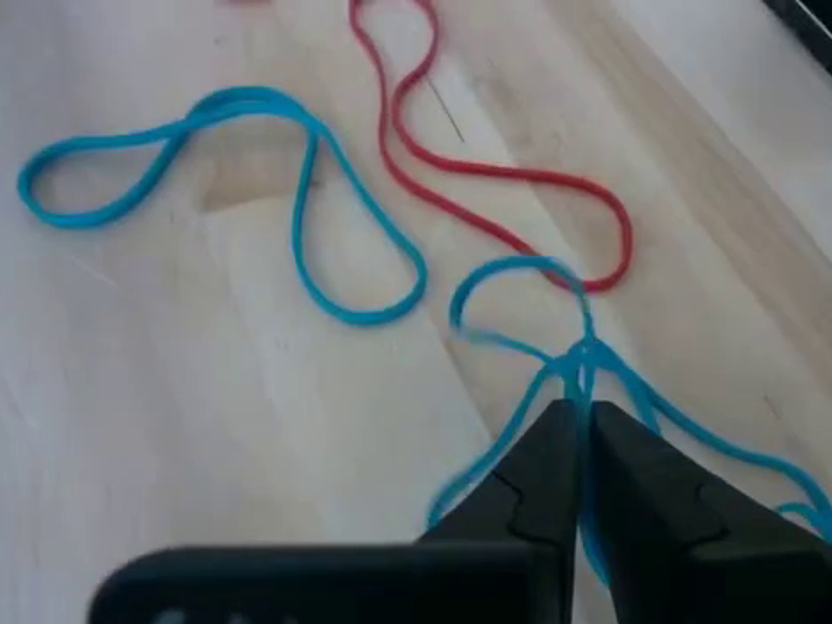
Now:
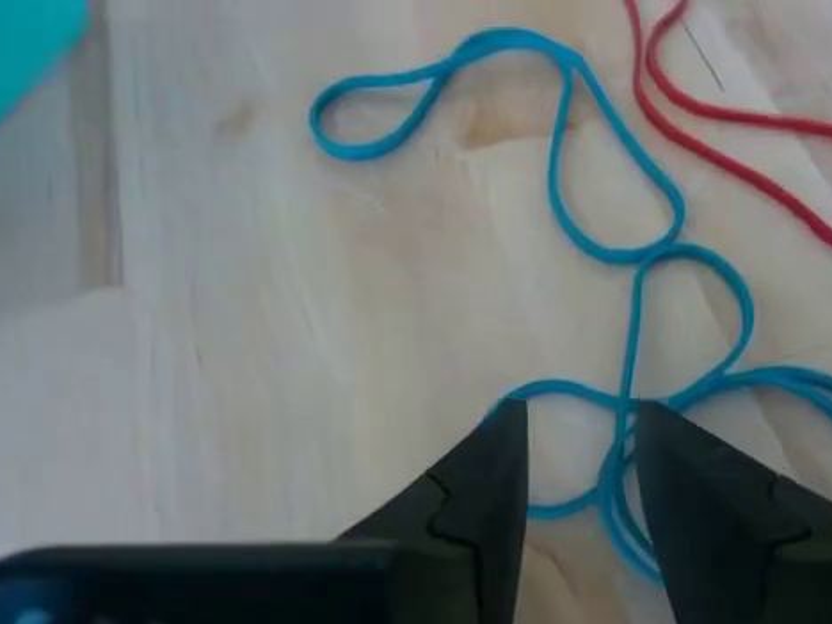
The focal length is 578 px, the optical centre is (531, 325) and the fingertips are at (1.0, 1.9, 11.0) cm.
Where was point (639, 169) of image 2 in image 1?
[381, 228]
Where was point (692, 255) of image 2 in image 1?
[436, 308]
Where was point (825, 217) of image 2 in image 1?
[554, 260]
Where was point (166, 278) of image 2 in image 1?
out of view
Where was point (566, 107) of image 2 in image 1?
[310, 167]
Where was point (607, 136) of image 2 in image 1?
[350, 194]
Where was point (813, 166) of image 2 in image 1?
[544, 212]
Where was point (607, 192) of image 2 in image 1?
[350, 252]
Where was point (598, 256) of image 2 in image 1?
[344, 320]
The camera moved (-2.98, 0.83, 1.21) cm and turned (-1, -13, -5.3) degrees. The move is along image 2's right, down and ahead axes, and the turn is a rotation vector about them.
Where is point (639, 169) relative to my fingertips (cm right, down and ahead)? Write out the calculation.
Match in image 1: (381, 228)
Lens distortion: small
With the camera's turn undone = (381, 228) rotated by (1, 13, 5.3) degrees = (525, 214)
Parallax in x = 525 - 639 = -114 px
Pixels from centre = 525 - 531 = -6 px
Depth = (focal length · move right - pixels from centre · move ahead) / parallax = (578 · (-2.98) - (-6) · 1.21) / (-114) = (-1722.44 - (-7.26)) / (-114) = -1715.18 / (-114) = 15.0 cm
Right of the camera = (x - centre x) · depth / focal length = (639 - 531) · 15.0 / 578 = 2.8 cm
Down from the camera = (y - centre y) · depth / focal length = (169 - 325) · 15.0 / 578 = -4.0 cm
Offset = (right, down, depth) - fingertips = (2.8, -4.0, 15.0) - (1.0, 1.9, 11.0) = (1.8, -5.9, 4.0) cm
Between the fingers? no
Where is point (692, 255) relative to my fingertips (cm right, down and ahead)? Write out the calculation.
Match in image 1: (436, 308)
Lens distortion: small
With the camera's turn undone = (436, 308) rotated by (1, 13, 5.3) degrees = (570, 296)
Parallax in x = 570 - 692 = -122 px
Pixels from centre = 570 - 531 = 39 px
Depth = (focal length · move right - pixels from centre · move ahead) / parallax = (578 · (-2.98) - 39 · 1.21) / (-122) = (-1722.44 - 47.19) / (-122) = -1769.63 / (-122) = 14.5 cm
Right of the camera = (x - centre x) · depth / focal length = (692 - 531) · 14.5 / 578 = 4.0 cm
Down from the camera = (y - centre y) · depth / focal length = (255 - 325) · 14.5 / 578 = -1.8 cm
Offset = (right, down, depth) - fingertips = (4.0, -1.8, 14.5) - (1.0, 1.9, 11.0) = (3.0, -3.7, 3.5) cm
Between the fingers? no
